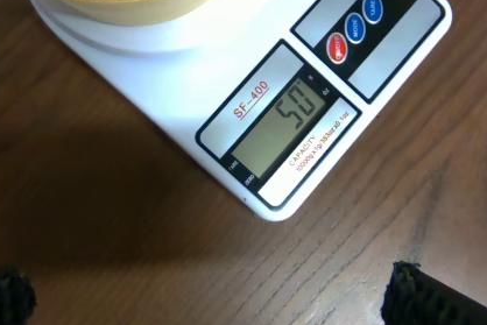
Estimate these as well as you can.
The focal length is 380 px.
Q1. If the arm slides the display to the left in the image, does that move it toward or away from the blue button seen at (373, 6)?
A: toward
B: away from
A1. B

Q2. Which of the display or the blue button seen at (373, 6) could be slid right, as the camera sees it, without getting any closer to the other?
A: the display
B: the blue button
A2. B

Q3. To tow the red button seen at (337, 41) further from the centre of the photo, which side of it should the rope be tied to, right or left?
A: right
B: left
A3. A

